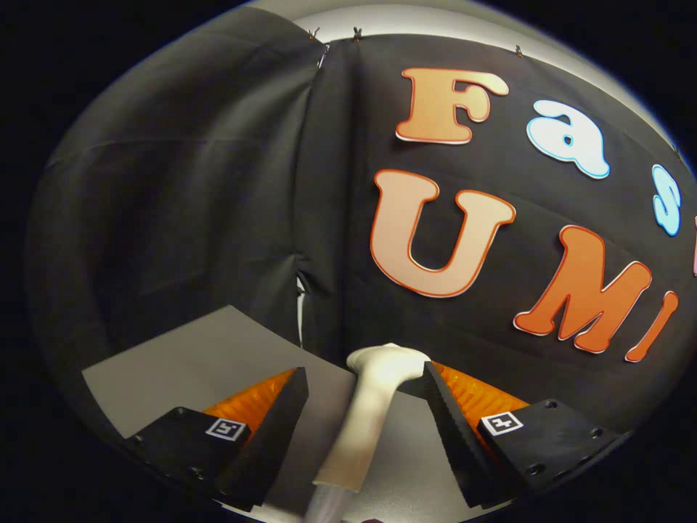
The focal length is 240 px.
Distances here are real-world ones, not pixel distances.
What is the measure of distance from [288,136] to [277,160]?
9.5 cm

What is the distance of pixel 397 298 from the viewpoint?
662 millimetres

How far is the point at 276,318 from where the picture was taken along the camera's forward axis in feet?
2.783

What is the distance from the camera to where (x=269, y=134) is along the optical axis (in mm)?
564

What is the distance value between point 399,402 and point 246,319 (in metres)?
0.265

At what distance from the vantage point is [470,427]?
0.210 feet

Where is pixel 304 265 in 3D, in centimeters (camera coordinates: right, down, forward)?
(-14.9, 1.5, 79.5)

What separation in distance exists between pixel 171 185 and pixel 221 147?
0.165m

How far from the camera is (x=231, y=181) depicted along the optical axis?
0.554 metres

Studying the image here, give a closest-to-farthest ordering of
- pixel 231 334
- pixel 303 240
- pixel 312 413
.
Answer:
1. pixel 312 413
2. pixel 231 334
3. pixel 303 240

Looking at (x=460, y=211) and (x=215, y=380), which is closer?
(x=215, y=380)

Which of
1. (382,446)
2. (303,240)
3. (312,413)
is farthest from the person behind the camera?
(303,240)

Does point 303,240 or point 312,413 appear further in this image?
point 303,240

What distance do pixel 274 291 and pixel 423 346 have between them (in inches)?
20.94

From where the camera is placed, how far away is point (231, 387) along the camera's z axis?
213 mm

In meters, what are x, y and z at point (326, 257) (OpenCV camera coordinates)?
(-0.072, -0.015, 0.764)

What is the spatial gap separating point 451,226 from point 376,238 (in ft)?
0.695

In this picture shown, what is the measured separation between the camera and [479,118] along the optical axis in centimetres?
42.2

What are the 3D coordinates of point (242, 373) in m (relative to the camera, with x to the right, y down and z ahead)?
(-0.131, 0.153, 0.237)

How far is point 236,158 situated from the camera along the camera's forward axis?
52.9 cm

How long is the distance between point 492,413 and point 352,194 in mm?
679

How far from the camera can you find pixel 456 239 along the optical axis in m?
0.536

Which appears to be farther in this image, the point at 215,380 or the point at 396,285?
the point at 396,285
